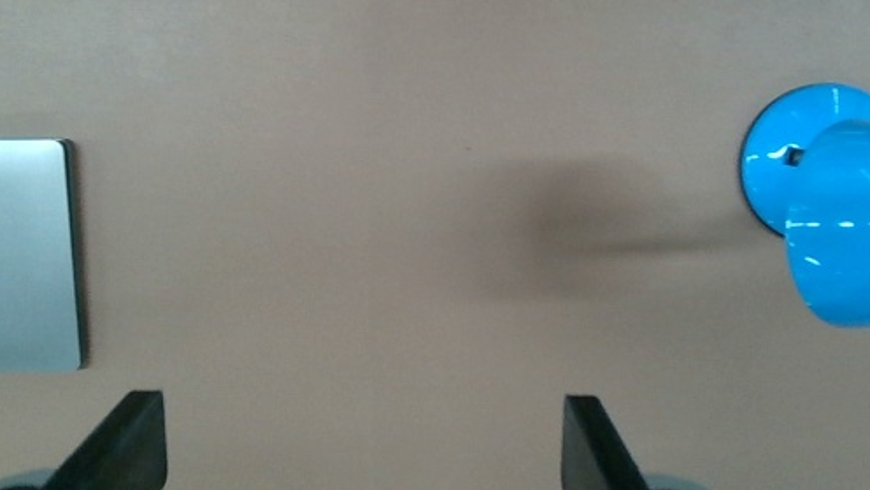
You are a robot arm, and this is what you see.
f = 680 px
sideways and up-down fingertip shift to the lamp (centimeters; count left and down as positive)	-25, -2
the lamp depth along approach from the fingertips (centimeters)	19
